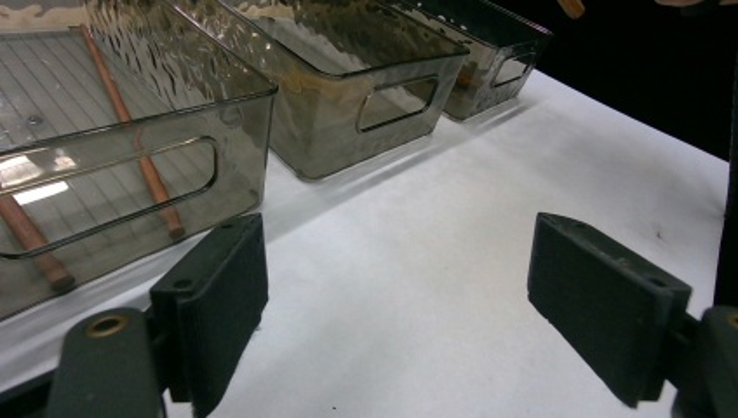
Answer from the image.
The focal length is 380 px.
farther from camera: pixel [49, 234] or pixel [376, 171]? Between pixel [49, 234] and pixel [376, 171], the object deeper in the scene is pixel [376, 171].
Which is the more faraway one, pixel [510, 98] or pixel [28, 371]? Looking at pixel [510, 98] and pixel [28, 371], the one further back is pixel [510, 98].
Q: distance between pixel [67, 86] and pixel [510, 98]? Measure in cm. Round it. Pixel [67, 86] and pixel [510, 98] are 42 cm apart.
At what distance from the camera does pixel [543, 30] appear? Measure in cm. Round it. Along the camera's viewing axis, pixel [543, 30] is 42 cm out.
